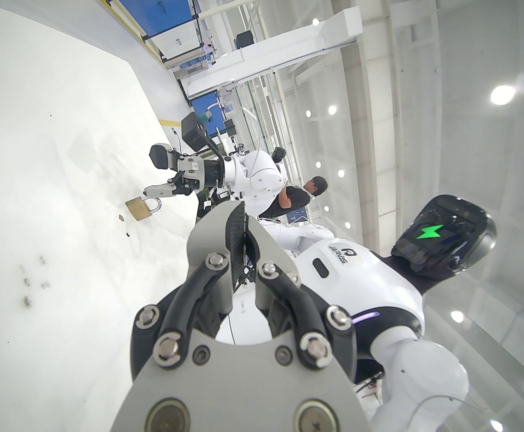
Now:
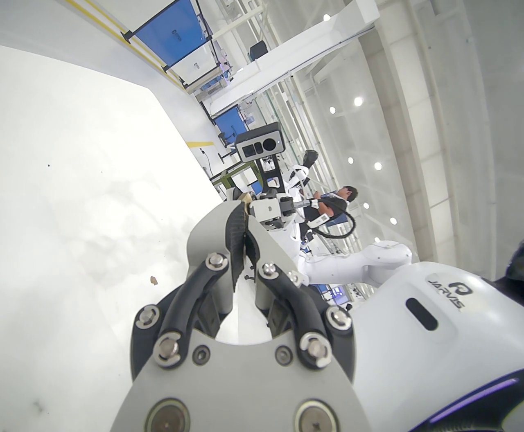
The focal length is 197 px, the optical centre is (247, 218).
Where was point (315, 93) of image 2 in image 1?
[294, 93]
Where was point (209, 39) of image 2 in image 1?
[196, 17]
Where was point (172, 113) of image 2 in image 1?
[148, 86]
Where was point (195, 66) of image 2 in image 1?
[177, 42]
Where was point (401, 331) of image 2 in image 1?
[305, 279]
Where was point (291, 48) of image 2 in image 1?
[277, 44]
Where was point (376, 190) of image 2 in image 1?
[336, 194]
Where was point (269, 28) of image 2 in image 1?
[259, 19]
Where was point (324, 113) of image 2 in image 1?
[300, 115]
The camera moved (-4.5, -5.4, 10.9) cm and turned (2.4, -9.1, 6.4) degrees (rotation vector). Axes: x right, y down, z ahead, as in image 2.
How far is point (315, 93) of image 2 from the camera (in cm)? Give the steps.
In image 1: (294, 93)
Lens distortion: small
Corrected for the turn = (294, 93) rotated by (-2.4, 9.1, -6.4) degrees = (312, 93)
Parallax in x = 312 − 315 = -3 px, too small to triangulate
Estimated depth ≈ 505.3 cm
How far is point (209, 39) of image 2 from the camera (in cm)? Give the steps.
In image 1: (196, 17)
Lens distortion: too large to triangulate
Estimated depth ≈ 352.5 cm
